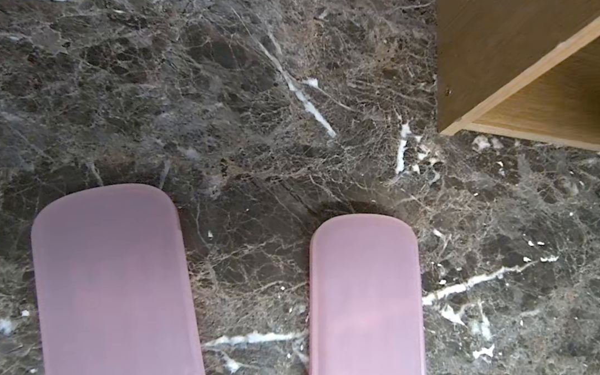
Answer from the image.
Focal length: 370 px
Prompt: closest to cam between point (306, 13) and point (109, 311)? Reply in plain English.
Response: Out of point (306, 13) and point (109, 311), closest to the camera is point (109, 311).

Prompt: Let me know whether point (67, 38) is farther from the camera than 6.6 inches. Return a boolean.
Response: True

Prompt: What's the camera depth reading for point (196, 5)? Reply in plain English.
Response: The estimated depth of point (196, 5) from the camera is 11.1 inches.

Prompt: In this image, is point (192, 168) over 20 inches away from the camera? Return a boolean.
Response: False

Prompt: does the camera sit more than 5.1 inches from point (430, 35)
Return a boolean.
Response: True

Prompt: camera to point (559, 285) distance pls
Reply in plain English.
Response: From the look of it, point (559, 285) is 10.7 inches from the camera.

